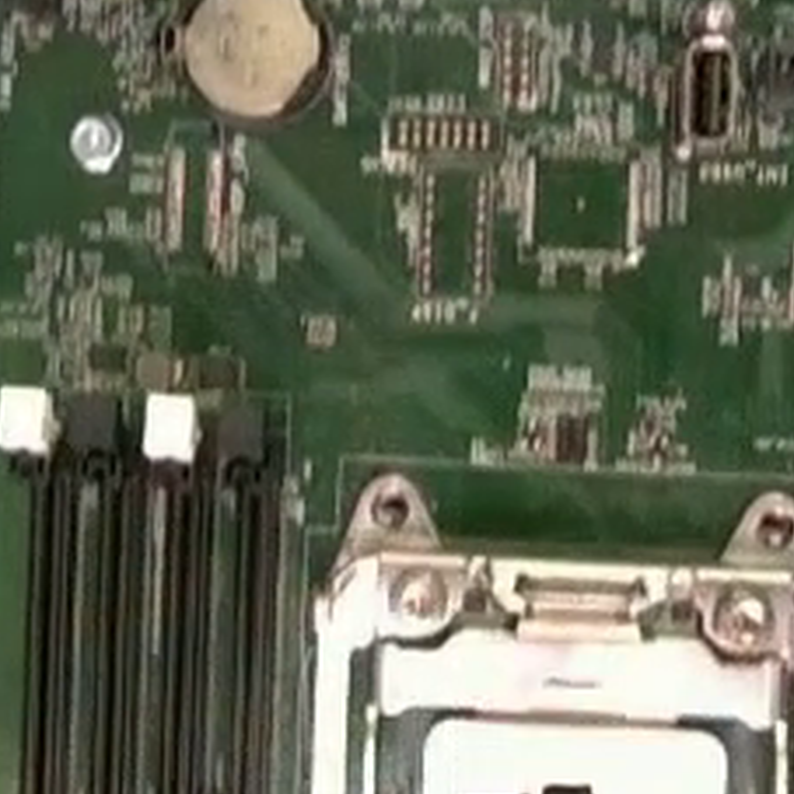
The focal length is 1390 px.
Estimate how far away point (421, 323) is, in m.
0.204
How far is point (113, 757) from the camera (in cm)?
20.4
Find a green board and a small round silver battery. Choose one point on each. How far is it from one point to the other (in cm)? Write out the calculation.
Green board: pixel (564, 239), depth ≈ 20.3 cm
Small round silver battery: pixel (257, 43), depth ≈ 20.0 cm
Offset in the image plane ≈ 5.2 cm
Depth offset = 20.3 − 20.0 = 0.3 cm
Total distance = √(offset in the image plane² + depth offset²) = √(5.2² + 0.3²) = 5.2 cm
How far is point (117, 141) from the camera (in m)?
0.205
